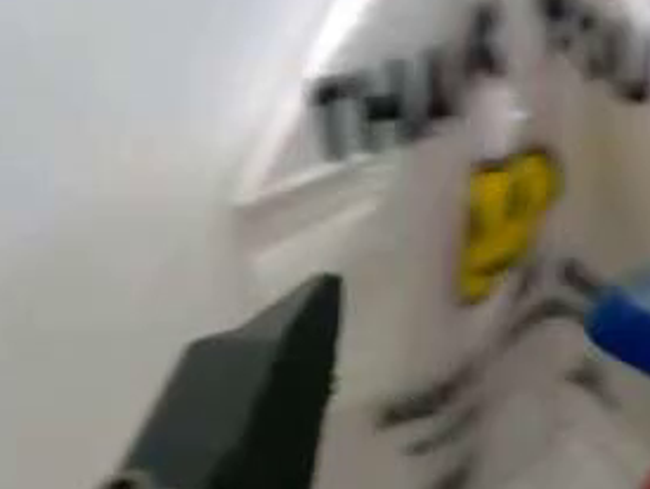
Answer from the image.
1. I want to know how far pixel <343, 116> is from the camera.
Maybe 38.4 cm.
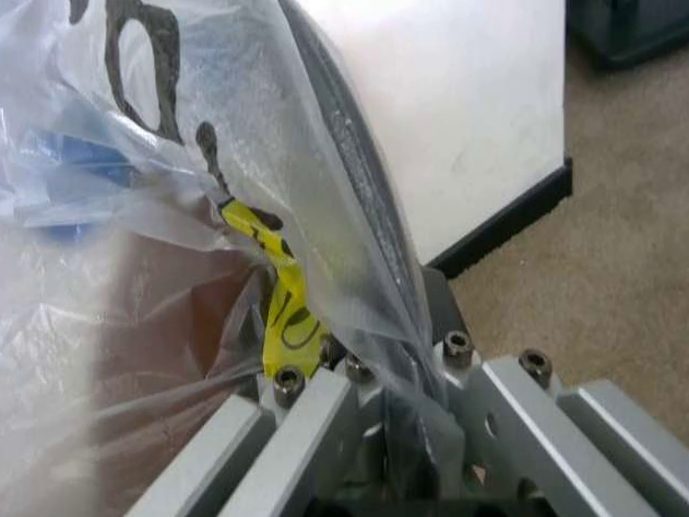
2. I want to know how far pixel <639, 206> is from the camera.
Maybe 53.5 cm.
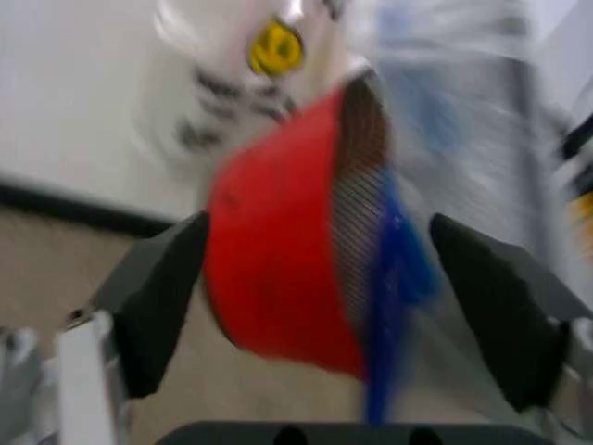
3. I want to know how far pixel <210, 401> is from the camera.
Maybe 49.2 cm.
